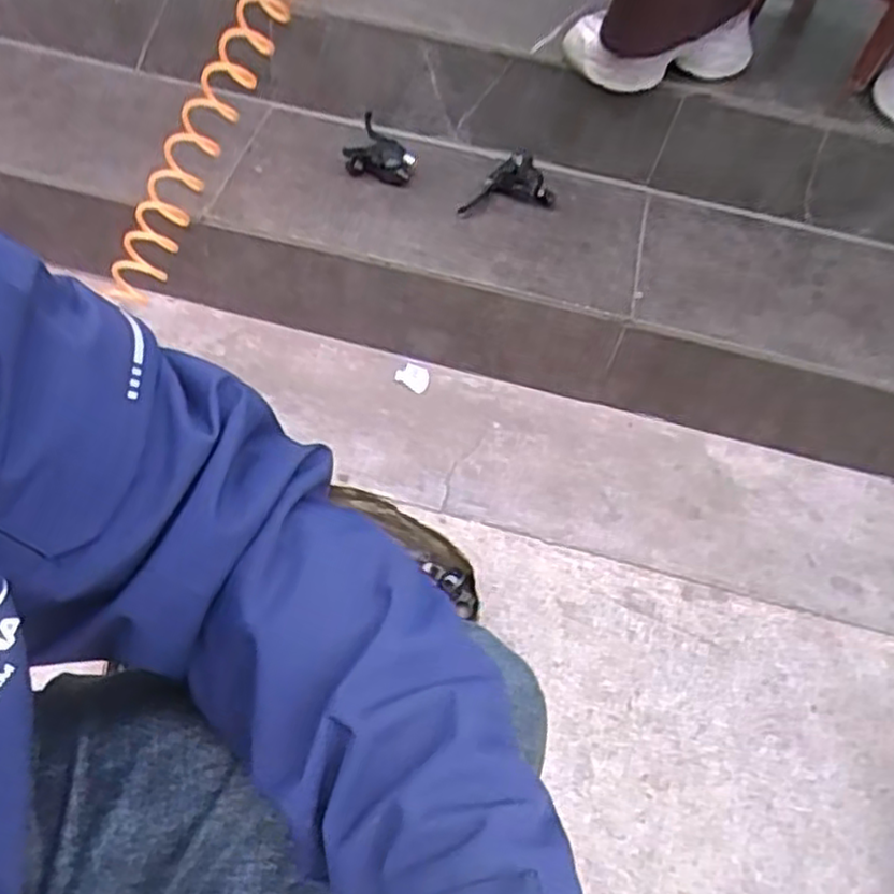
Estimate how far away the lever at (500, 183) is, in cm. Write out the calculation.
Edges: (456, 210), (555, 202)
Actual span ≈ 14.3 cm
Apparent span = √((555 - 456)² + (210 - 202)²) = 99 px
Focal length ≈ 780 px
Distance = focal length × actual span / apparent span = 780 × 14.3 / 99 = 112.7 cm
